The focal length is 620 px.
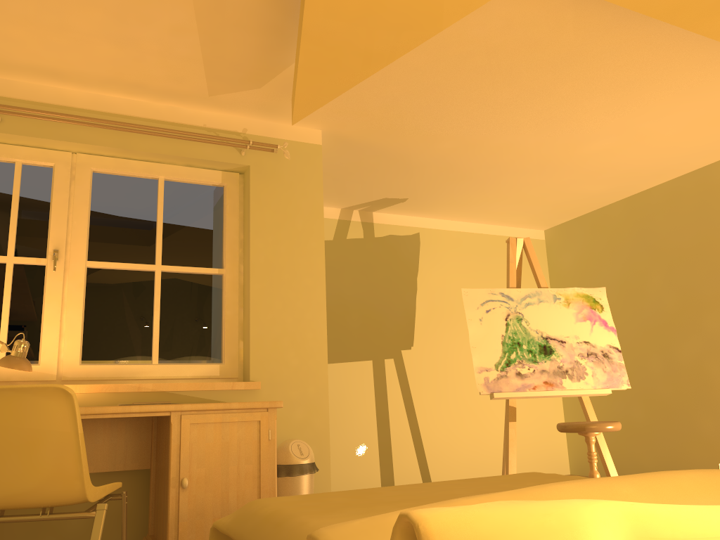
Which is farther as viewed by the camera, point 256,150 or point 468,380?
point 468,380

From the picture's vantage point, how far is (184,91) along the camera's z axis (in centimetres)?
341

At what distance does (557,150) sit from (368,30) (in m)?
2.34

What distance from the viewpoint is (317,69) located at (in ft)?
9.10

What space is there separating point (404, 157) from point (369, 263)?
1307mm

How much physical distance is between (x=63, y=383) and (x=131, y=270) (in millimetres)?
676

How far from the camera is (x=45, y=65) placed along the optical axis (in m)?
3.10

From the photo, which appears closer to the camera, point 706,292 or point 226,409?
point 226,409

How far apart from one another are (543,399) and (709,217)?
7.31 feet

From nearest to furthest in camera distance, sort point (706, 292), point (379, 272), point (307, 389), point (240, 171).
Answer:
point (307, 389)
point (240, 171)
point (706, 292)
point (379, 272)

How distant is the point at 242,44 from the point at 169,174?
962 millimetres

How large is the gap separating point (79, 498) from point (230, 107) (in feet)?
7.61

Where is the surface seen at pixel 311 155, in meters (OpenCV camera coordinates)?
(-0.30, -0.71, 3.87)

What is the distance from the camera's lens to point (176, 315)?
347 centimetres

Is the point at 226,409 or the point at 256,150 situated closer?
the point at 226,409

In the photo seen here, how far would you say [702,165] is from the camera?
189 inches

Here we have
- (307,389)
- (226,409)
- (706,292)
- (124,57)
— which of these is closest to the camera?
(226,409)

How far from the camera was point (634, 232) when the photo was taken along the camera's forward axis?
17.6 ft

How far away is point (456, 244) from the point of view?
5.92 meters

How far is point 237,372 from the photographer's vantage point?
3512mm

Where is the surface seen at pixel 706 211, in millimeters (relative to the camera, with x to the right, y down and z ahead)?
(2654, -449, 4770)

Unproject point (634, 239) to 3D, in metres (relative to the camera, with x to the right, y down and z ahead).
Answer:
(2.37, -0.26, 5.37)

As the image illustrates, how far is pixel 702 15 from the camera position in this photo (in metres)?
2.49
